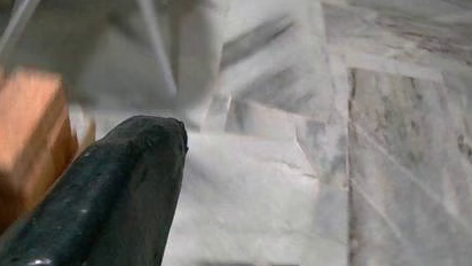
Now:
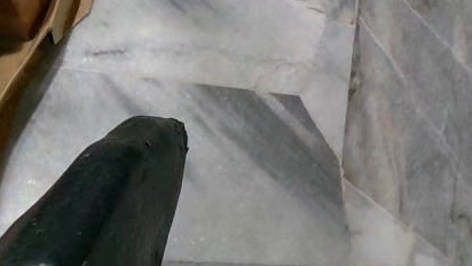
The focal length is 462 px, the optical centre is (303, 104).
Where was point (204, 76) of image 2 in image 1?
[205, 252]
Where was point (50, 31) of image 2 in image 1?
hidden
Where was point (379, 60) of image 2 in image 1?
[375, 220]
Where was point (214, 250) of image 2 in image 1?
out of view
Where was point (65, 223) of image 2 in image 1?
on the gripper
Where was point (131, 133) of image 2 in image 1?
on the gripper
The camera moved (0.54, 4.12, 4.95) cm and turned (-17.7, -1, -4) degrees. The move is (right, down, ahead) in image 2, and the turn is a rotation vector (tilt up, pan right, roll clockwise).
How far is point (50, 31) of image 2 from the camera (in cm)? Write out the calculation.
Match in image 1: hidden, so can't triangulate
Estimated depth ≈ 74.4 cm
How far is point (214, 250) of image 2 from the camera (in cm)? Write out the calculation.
Match in image 1: out of view, so can't triangulate
Estimated depth ≈ 72.4 cm
